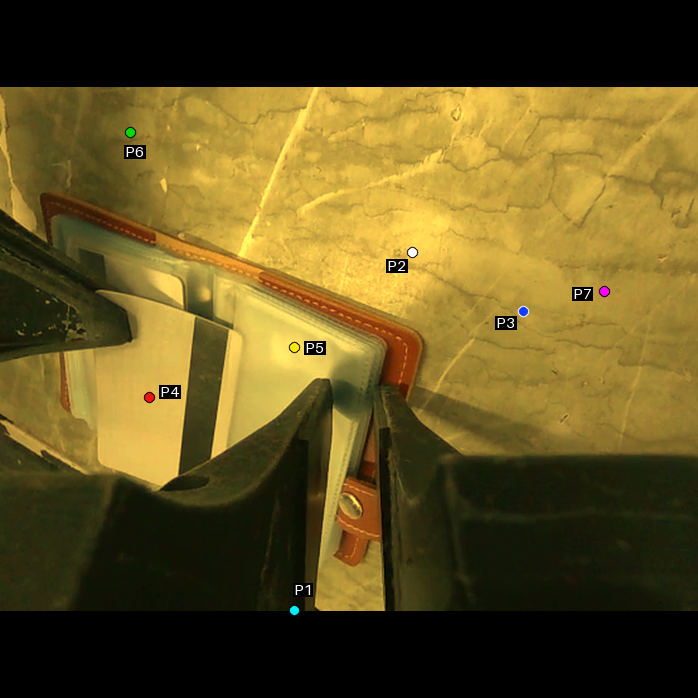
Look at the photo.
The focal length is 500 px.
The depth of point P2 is 13.5 cm.
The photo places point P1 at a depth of 8.0 cm.
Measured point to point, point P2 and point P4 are 12.1 cm apart.
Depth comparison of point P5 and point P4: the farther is point P4.
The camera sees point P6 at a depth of 16.6 cm.
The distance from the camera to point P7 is 11.6 cm.
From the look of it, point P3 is 12.7 cm from the camera.
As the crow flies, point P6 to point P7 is 15.6 cm.
